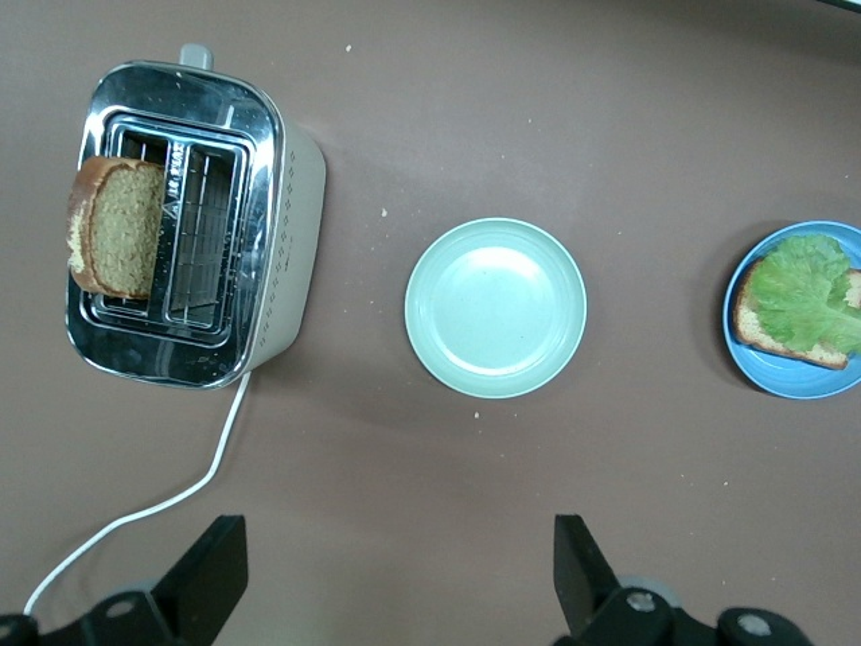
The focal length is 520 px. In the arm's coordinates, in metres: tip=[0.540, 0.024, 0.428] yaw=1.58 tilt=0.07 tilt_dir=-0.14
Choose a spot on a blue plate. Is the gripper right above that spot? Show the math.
Blue plate: pixel (494, 308)
Going straight down, the gripper lands at: (430, 325)
Gap right in the image ≈ 0.073 m
Gap up in the image ≈ 0.017 m
Image right, in the arm's axes = (cos(yaw), sin(yaw)) = (cos(1.58), sin(1.58)) = (-0.009, 1.000)
Image up, in the arm's axes = (-sin(yaw), cos(yaw)) = (-1.000, -0.009)
Move = gap right × image right + gap up × image up = 0.073 × (-0.009, 1.000) + 0.017 × (-1.000, -0.009) = (-0.018, 0.073) m
Goal = tip + move = (0.540, 0.024) + (-0.018, 0.073) = (0.522, 0.097) m
Length of the move = √((-0.018)² + 0.073²) = 0.075 m
Lined up (within 0.02 m)? 0.075 ≥ 0.02, so no
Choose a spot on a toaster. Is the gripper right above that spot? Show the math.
Toaster: pixel (222, 310)
Going straight down, the gripper lands at: (430, 325)
Gap right in the image ≈ -0.160 m
Gap up in the image ≈ 0.040 m
Image right, in the arm's axes = (cos(yaw), sin(yaw)) = (cos(1.58), sin(1.58)) = (-0.009, 1.000)
Image up, in the arm's axes = (-sin(yaw), cos(yaw)) = (-1.000, -0.009)
Move = gap right × image right + gap up × image up = -0.160 × (-0.009, 1.000) + 0.040 × (-1.000, -0.009) = (-0.039, -0.160) m
Goal = tip + move = (0.540, 0.024) + (-0.039, -0.160) = (0.501, -0.136) m
Length of the move = √((-0.039)² + (-0.160)²) = 0.165 m
Lined up (within 0.02 m)? 0.165 ≥ 0.02, so no
